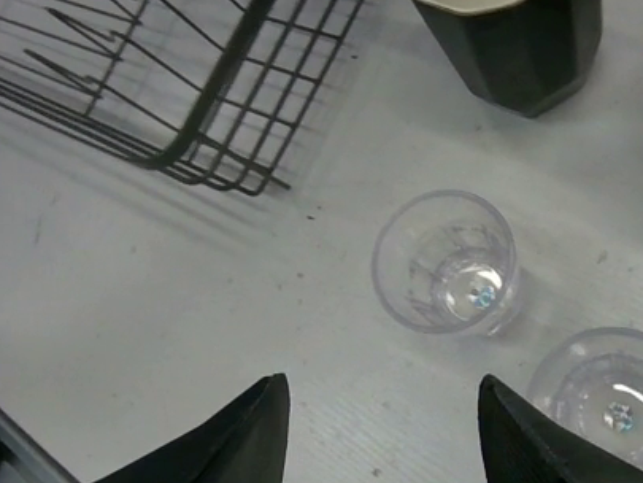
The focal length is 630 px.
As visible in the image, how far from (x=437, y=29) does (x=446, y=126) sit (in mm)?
92

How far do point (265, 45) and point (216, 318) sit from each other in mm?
187

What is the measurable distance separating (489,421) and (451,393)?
0.629ft

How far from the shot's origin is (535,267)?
0.31 m

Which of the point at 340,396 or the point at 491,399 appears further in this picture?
the point at 340,396

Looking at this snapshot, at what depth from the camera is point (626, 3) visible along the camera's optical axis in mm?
330

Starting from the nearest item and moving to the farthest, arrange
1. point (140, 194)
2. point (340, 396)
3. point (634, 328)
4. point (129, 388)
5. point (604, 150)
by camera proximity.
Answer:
1. point (634, 328)
2. point (604, 150)
3. point (340, 396)
4. point (129, 388)
5. point (140, 194)

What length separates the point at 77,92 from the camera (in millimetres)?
514

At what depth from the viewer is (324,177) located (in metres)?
0.39

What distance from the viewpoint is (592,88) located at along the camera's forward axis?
32.5cm

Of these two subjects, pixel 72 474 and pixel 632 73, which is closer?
pixel 632 73

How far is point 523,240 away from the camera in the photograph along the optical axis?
31.9 centimetres

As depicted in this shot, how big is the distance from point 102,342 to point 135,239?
0.07 metres

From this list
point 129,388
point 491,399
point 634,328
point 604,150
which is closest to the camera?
point 491,399

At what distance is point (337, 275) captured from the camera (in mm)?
364

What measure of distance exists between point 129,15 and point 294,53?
15.9cm

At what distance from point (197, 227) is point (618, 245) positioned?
0.852 ft

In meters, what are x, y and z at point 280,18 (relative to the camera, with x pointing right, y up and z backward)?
(-0.027, 0.149, -0.440)

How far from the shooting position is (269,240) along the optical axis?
393 millimetres

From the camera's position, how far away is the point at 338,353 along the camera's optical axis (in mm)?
349

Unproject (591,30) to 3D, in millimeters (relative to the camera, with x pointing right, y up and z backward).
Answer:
(122, 95, -280)

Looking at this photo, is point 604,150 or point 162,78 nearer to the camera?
point 604,150

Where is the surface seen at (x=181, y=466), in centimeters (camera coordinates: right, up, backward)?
(-2.0, -3.3, -9.0)
